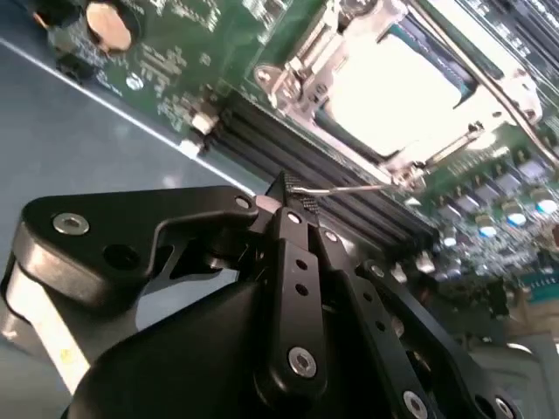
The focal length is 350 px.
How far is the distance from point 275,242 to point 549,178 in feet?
0.452

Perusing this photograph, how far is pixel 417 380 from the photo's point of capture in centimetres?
7.2

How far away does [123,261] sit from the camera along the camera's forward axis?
7.3cm

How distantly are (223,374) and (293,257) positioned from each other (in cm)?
3.8

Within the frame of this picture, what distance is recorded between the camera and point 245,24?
13.8cm

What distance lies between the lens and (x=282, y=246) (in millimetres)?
96

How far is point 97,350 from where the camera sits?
61 mm

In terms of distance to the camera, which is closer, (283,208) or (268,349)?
(268,349)

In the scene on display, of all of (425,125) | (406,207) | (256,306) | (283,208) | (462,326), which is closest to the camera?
(256,306)

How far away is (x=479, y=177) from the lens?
0.165 m

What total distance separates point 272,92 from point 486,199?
114mm

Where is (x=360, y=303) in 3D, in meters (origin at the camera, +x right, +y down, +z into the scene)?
(0.021, 0.024, 0.088)

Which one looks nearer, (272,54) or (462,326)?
(272,54)

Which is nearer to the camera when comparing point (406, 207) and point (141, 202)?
point (141, 202)

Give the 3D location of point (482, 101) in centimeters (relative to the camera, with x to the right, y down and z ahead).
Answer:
(7.9, -4.1, 13.2)

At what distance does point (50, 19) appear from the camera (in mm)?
141

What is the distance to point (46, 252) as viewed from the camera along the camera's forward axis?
0.204 feet

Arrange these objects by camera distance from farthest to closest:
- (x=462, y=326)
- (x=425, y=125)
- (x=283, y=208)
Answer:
(x=462, y=326) > (x=425, y=125) > (x=283, y=208)

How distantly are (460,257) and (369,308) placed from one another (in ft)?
0.503

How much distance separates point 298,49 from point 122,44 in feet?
0.259

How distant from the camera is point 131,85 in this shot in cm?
17.5

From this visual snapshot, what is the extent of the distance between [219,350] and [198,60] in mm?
133

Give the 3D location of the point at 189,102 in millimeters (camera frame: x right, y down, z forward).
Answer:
(-46, -54, 175)
